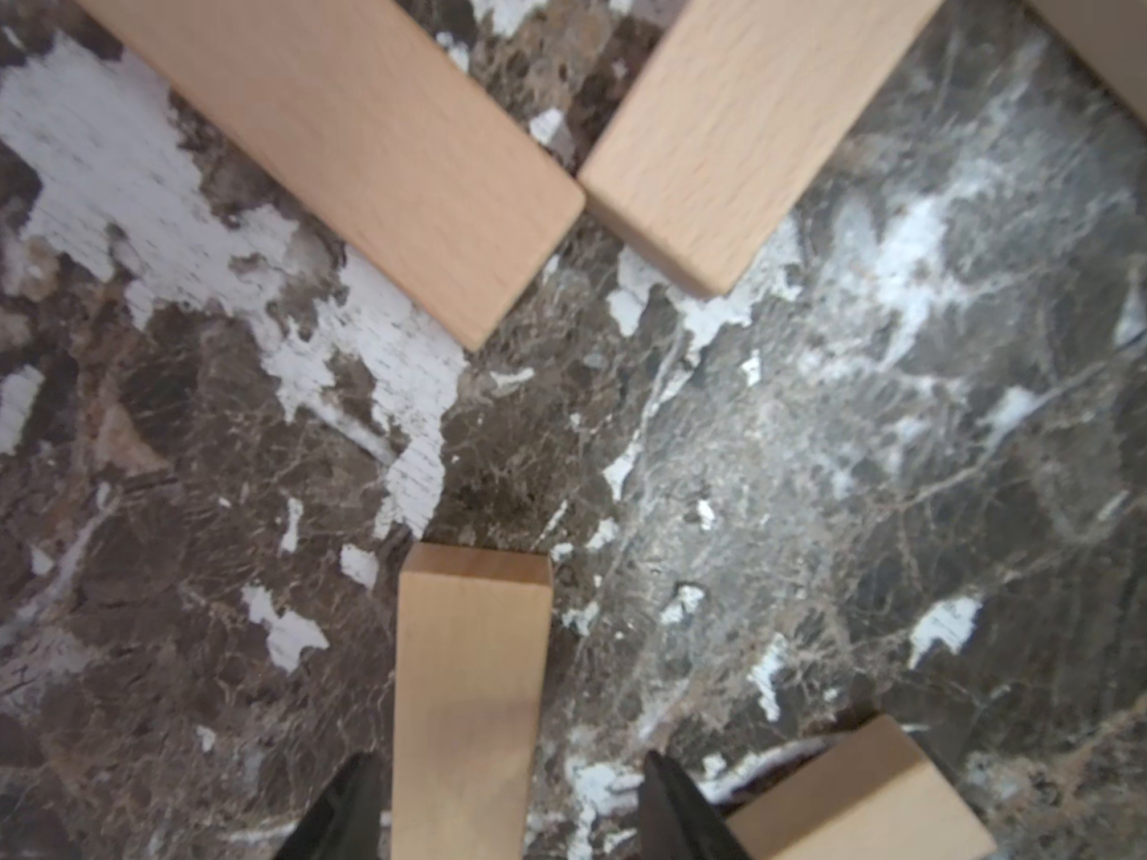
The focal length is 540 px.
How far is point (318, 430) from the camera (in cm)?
10.8
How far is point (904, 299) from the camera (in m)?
0.096
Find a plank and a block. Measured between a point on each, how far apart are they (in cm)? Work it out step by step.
Plank: pixel (328, 85), depth ~ 7.9 cm
Block: pixel (472, 637), depth ~ 10.3 cm
Offset across the image ~ 8.4 cm
Depth offset = 10.3 - 7.9 = 2.4 cm
Total distance = sqrt(offset across the image**2 + depth offset**2) = sqrt(8.4**2 + 2.4**2) = 8.7 cm
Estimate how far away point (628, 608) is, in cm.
11.6
